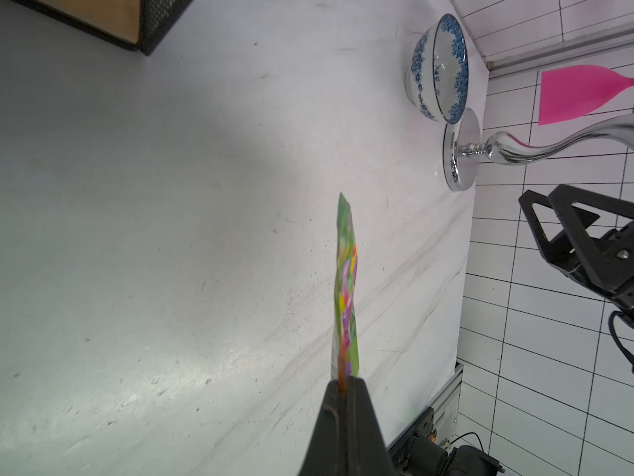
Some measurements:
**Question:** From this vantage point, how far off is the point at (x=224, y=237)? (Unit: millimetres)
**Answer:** 209

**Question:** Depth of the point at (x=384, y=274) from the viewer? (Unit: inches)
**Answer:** 15.5

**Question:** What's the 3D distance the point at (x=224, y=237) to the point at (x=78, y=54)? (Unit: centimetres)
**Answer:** 12.0

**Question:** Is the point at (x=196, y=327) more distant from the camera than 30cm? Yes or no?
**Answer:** No.

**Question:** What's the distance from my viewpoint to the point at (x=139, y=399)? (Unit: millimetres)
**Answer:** 185

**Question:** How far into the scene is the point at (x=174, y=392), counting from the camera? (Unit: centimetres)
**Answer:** 20.0

